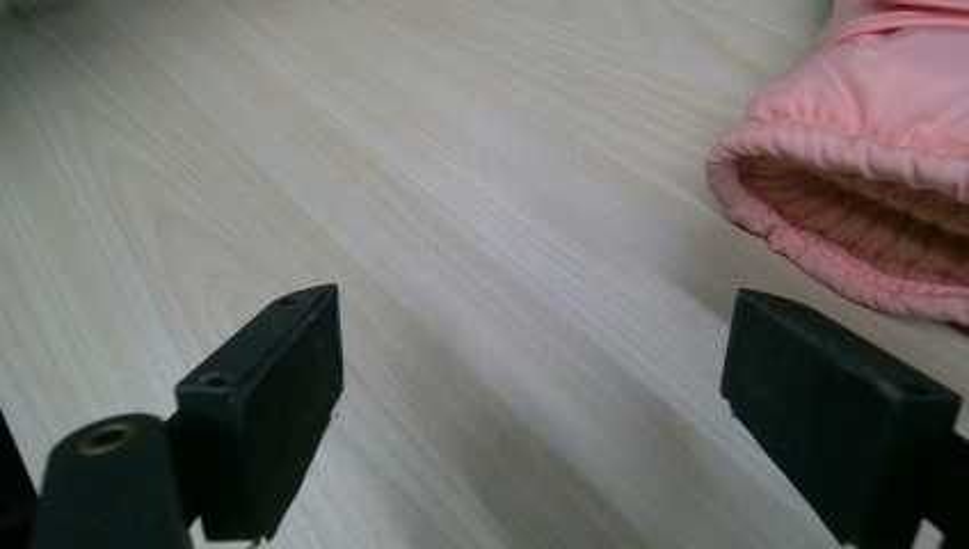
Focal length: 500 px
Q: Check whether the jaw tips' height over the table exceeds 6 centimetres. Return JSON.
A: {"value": false}
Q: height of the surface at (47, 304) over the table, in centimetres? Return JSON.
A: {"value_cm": 0.0}
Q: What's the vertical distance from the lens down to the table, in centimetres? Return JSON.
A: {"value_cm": 13.1}
